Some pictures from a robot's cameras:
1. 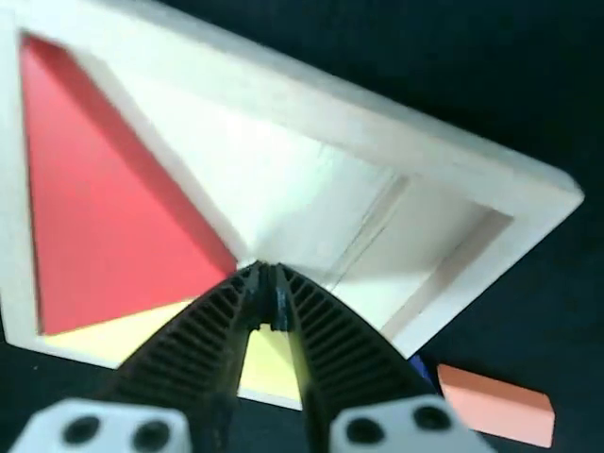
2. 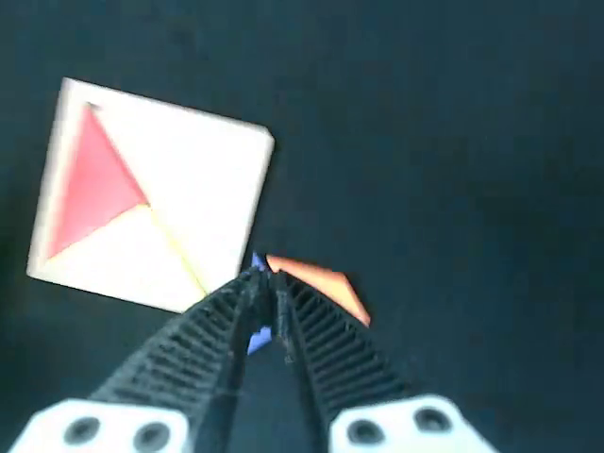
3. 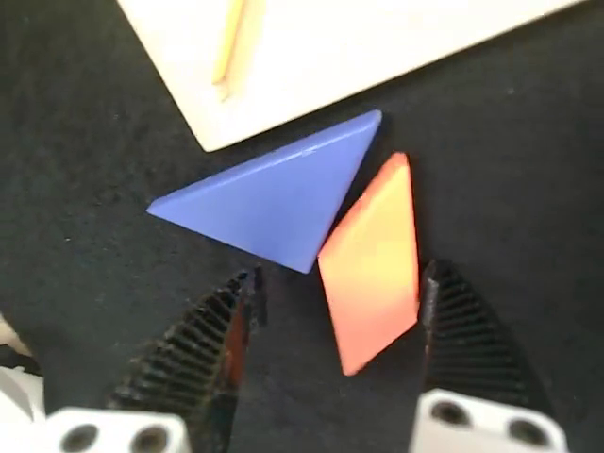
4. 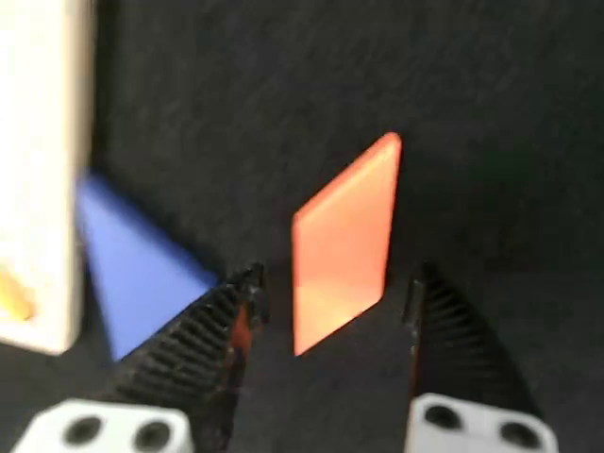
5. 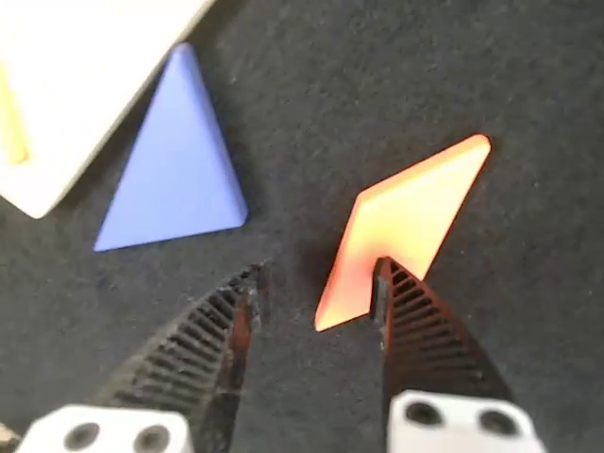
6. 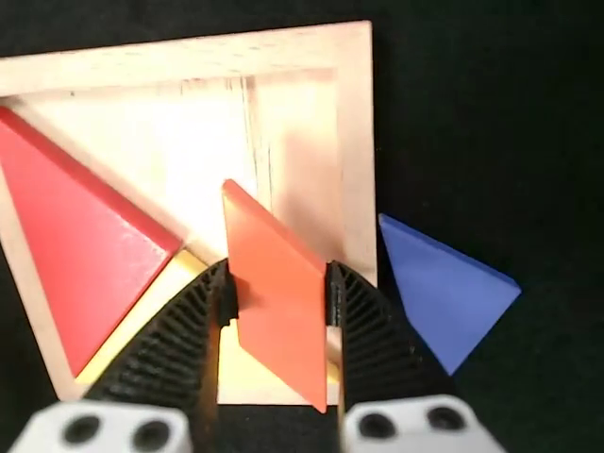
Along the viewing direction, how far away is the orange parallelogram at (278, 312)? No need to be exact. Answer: 12 centimeters
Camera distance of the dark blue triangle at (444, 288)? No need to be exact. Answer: 13 centimeters
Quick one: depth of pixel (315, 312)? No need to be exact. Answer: 12 centimeters
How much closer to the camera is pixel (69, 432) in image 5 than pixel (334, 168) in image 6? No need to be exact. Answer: 5 centimeters
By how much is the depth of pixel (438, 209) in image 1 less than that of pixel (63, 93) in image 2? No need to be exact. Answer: 15 centimeters
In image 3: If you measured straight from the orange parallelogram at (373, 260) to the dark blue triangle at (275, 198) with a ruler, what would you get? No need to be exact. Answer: 3 centimeters
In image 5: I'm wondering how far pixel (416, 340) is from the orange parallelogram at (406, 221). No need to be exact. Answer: 3 centimeters
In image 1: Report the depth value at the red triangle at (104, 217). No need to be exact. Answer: 10 centimeters
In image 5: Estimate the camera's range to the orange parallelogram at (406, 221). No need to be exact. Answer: 12 centimeters
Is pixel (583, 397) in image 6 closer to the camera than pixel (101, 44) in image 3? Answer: No
